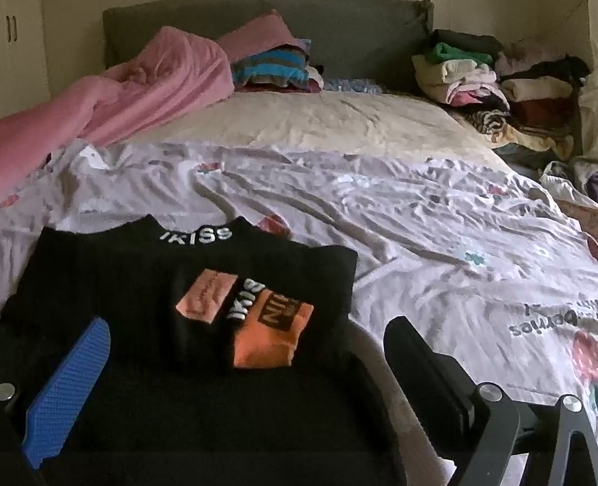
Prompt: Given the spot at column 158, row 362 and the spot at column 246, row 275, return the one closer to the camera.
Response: The spot at column 158, row 362.

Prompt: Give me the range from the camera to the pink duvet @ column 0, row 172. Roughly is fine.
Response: Approx. 50 cm.

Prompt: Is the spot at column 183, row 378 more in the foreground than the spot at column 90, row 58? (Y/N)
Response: Y.

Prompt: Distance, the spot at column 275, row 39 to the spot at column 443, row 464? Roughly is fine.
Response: Approx. 179 cm.

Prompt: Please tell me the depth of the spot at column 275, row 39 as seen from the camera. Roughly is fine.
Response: Approx. 151 cm.

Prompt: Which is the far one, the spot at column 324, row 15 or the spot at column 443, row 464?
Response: The spot at column 324, row 15.

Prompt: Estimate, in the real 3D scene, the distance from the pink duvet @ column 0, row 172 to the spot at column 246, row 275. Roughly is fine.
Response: Approx. 61 cm.

